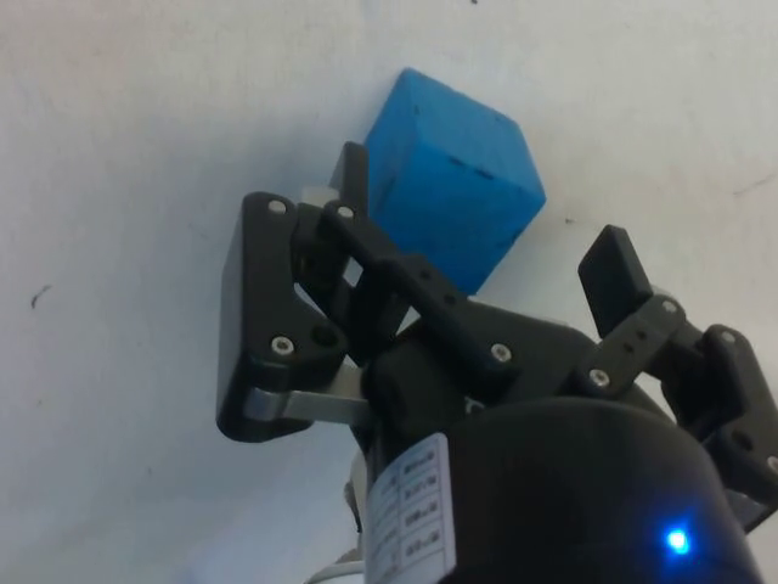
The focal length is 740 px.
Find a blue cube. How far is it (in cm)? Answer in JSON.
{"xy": [455, 181], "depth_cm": 22.8}
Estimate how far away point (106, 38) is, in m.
0.24
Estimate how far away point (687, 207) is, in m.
0.30
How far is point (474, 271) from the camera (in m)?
0.25
